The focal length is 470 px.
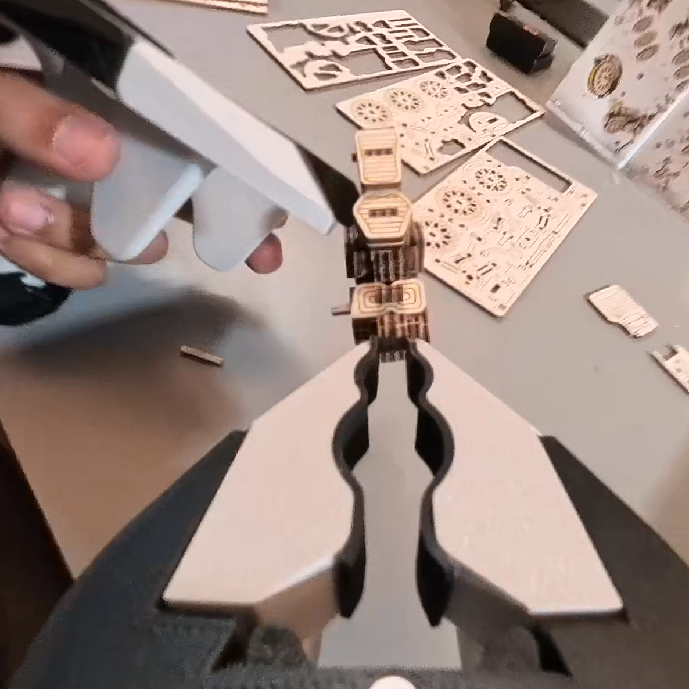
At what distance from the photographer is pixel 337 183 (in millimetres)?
173

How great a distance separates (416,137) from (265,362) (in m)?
0.221

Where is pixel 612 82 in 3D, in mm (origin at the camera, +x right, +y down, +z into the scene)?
(213, -203, 363)

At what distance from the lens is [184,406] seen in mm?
214

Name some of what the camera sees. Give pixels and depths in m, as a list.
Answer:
- wooden model (386, 249): 0.146 m
- grey counter (532, 370): 0.246 m

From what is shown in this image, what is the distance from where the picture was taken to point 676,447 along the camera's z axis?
0.226 metres

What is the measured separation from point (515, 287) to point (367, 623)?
0.661 ft

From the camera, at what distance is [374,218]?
142 mm

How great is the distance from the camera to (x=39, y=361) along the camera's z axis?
22.1 cm

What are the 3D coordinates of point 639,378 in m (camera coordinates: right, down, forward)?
(0.172, 0.020, 0.251)

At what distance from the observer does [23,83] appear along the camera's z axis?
15.4cm

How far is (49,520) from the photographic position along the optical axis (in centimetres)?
18.2

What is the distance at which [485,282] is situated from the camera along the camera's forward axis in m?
0.278
